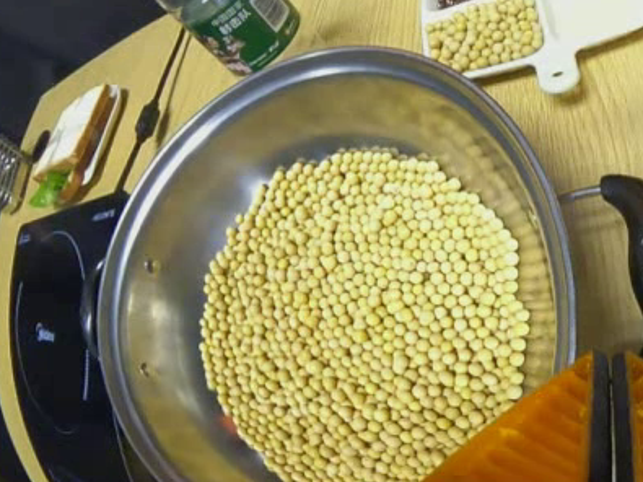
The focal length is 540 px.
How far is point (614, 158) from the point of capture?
208 mm

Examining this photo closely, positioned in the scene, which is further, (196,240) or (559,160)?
(196,240)

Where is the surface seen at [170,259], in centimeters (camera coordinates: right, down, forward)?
(-10.0, 1.7, 32.7)

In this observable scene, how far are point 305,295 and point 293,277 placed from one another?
1.4 cm

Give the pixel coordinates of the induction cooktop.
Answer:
[54,337]

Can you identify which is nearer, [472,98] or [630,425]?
[630,425]

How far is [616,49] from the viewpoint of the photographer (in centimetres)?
22.3

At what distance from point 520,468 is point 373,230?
186 mm

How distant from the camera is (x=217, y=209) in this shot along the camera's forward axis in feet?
1.08

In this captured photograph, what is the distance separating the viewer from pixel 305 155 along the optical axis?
1.009 ft

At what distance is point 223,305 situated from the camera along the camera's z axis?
31.6 centimetres

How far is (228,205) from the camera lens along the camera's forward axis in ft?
1.08

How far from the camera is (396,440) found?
0.724 ft

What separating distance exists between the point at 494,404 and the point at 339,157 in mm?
170

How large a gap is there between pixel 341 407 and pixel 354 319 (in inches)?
1.98

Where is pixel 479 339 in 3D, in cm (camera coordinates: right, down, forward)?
(6.3, 4.8, 21.3)

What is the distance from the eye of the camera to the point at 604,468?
0.09 m

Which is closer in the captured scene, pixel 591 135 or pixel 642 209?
pixel 642 209
